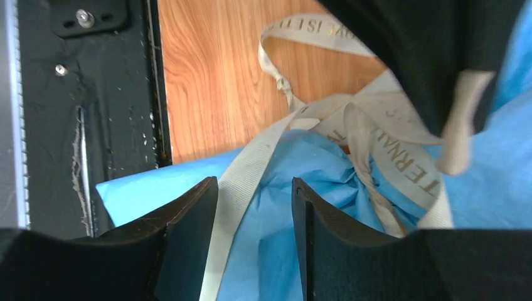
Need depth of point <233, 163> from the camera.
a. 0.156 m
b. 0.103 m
a

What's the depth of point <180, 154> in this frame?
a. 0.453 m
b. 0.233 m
b

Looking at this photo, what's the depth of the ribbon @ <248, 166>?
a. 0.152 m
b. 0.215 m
a

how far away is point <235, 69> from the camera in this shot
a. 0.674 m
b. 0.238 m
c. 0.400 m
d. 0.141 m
b

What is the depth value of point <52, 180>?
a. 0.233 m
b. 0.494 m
a

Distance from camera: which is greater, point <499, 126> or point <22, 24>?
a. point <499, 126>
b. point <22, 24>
b

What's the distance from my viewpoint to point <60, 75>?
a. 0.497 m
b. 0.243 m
b

